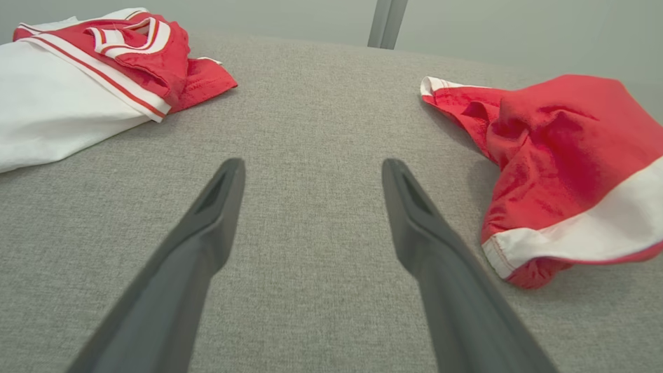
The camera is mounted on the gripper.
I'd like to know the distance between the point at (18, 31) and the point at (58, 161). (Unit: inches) Somewhere around 8.6 inches.
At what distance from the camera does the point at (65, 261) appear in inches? About 7.1 inches from the camera.
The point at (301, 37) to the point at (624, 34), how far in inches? It comes to 31.1 inches.
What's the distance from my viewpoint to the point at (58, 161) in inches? Estimated at 8.7 inches.
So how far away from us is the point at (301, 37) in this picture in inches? The depth is 29.9 inches.
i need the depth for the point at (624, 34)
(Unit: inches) 32.6 inches, roughly.
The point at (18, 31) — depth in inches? Depth: 12.1 inches.
